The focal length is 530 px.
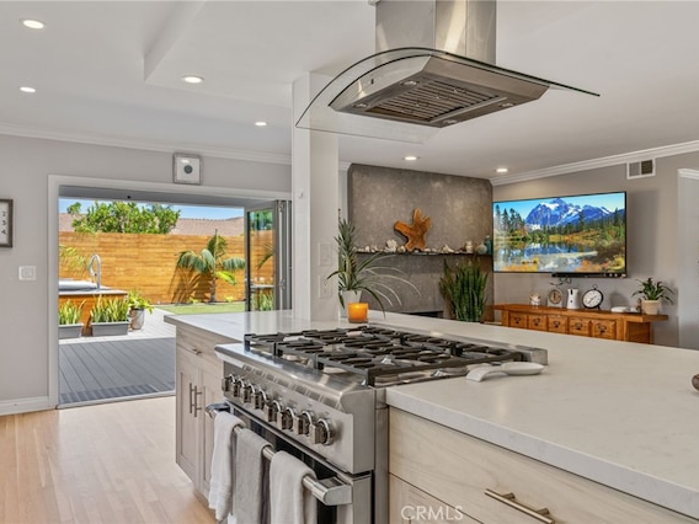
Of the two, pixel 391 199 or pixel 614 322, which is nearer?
pixel 614 322

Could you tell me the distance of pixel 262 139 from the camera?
4751 millimetres

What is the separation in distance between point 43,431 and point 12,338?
93 centimetres

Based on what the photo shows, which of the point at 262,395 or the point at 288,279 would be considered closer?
the point at 262,395

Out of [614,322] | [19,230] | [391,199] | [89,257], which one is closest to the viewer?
[19,230]

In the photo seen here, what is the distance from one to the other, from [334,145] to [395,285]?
3.48 metres

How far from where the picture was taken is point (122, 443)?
3.53m

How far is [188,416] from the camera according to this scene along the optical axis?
269 cm

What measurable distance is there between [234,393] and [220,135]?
329 cm

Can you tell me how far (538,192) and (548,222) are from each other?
0.58 metres

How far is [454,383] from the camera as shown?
1304 mm

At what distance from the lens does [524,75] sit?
1.64m

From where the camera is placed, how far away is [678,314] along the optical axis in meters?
5.06

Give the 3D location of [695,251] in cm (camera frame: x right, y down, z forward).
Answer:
(341, -10, 529)

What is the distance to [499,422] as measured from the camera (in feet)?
3.18

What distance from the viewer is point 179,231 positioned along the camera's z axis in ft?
38.7

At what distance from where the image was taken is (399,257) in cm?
631

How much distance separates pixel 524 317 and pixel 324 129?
4385 millimetres

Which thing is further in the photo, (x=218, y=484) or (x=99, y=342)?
(x=99, y=342)

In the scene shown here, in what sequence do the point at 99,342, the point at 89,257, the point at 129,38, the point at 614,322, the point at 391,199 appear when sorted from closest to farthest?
the point at 129,38
the point at 614,322
the point at 391,199
the point at 99,342
the point at 89,257

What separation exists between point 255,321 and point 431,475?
1.76m

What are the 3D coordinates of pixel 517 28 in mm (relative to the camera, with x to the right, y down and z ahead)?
(726, -1009, 2311)

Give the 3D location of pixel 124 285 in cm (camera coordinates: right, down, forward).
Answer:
(-449, 48, 1056)
